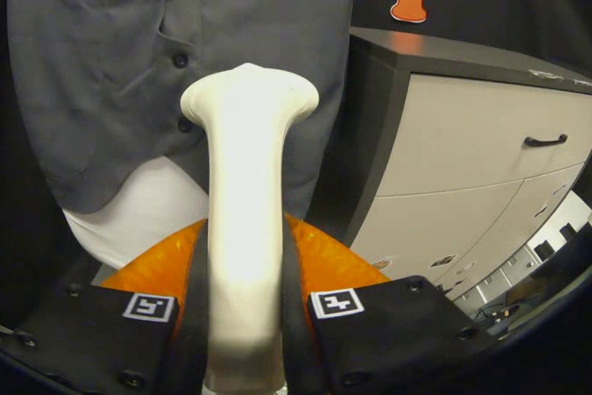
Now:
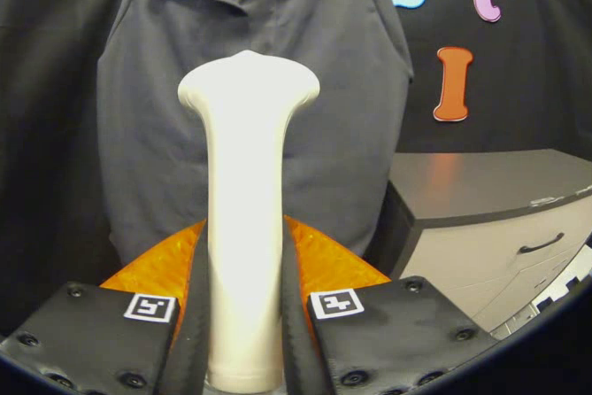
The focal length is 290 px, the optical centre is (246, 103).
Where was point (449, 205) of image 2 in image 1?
[433, 52]
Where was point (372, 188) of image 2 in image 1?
[331, 26]
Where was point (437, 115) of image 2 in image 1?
[394, 13]
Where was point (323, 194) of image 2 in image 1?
[270, 34]
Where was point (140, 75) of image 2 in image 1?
out of view
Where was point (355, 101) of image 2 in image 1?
out of view
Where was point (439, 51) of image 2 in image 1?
out of view
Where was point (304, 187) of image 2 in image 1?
[245, 26]
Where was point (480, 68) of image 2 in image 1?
out of view
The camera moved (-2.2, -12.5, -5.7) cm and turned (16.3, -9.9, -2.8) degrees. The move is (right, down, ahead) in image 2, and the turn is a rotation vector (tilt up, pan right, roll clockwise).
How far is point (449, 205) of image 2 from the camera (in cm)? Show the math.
Same point in image 1: (433, 52)
Lens distortion: too large to triangulate
Estimated depth ≈ 26.7 cm
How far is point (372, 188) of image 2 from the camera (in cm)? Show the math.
Same point in image 1: (331, 26)
Lens distortion: too large to triangulate
Estimated depth ≈ 32.0 cm
